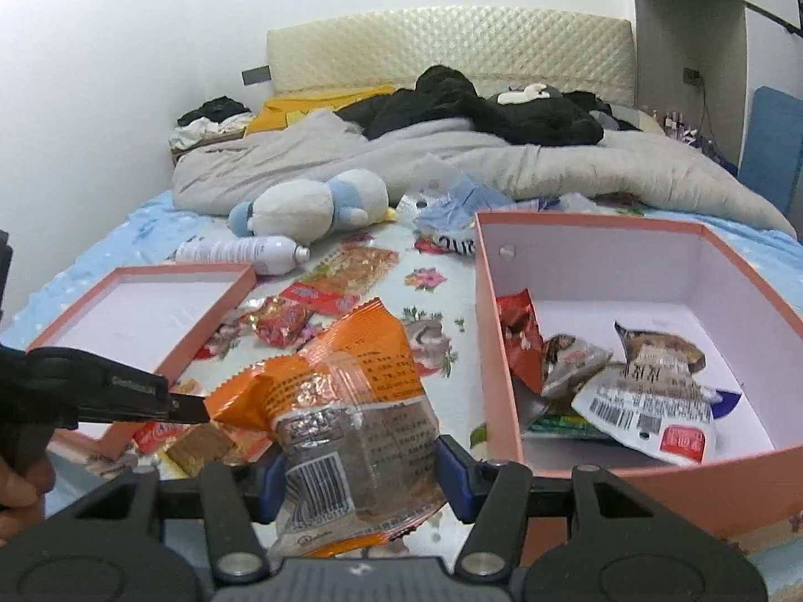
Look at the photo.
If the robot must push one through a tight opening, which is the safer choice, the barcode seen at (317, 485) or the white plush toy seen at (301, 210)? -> the barcode
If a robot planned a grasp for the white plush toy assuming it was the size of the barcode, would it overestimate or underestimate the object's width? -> underestimate
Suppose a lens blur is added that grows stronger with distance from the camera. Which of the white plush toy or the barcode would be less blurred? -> the barcode
